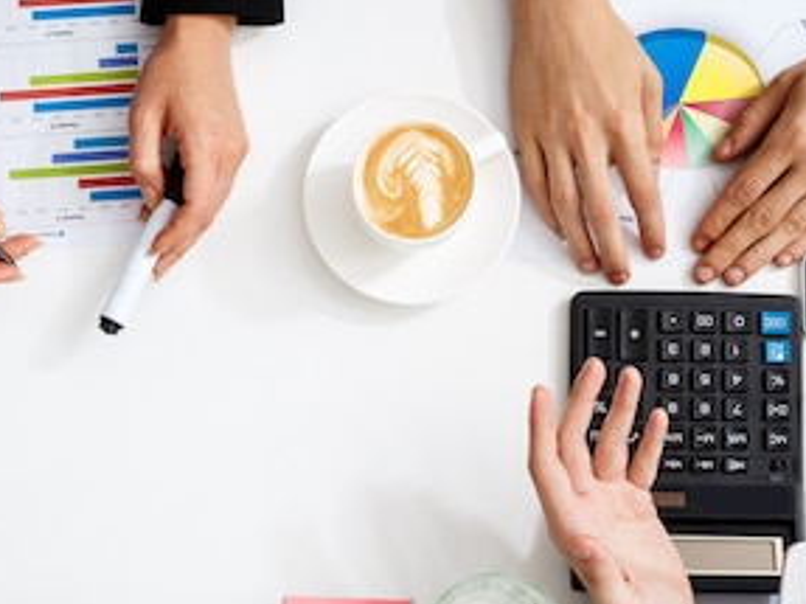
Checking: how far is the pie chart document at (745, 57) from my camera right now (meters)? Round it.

1.24

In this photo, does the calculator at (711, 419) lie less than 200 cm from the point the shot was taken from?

Yep.

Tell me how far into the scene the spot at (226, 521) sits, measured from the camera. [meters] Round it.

1.22

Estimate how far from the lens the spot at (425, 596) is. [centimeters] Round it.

122

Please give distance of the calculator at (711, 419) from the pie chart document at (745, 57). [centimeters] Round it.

26

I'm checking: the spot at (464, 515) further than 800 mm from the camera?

Yep.

